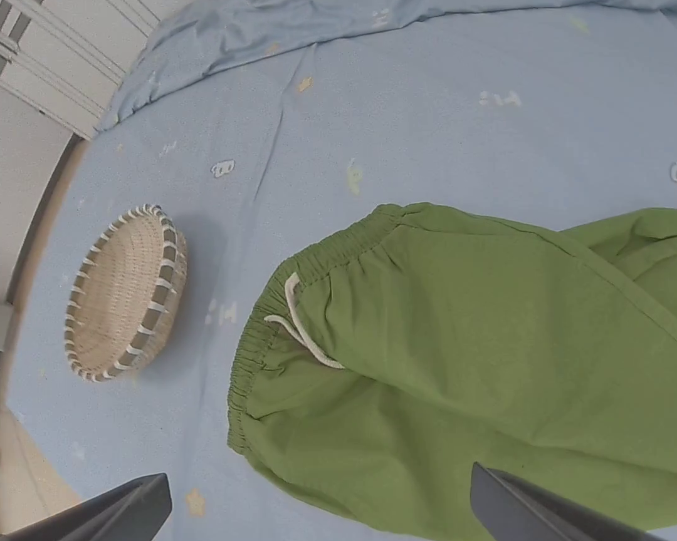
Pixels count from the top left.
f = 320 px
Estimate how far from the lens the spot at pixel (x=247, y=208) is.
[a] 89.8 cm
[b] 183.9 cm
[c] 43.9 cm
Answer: [c]
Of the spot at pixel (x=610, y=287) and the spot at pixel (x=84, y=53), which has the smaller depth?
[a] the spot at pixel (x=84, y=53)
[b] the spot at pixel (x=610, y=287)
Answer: [b]
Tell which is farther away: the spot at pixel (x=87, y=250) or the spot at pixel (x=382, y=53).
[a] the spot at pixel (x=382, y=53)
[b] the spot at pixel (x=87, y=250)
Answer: [b]
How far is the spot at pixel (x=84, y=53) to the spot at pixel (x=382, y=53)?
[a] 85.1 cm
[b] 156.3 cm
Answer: [b]
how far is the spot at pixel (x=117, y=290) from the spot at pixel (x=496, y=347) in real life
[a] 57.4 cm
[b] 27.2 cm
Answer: [a]
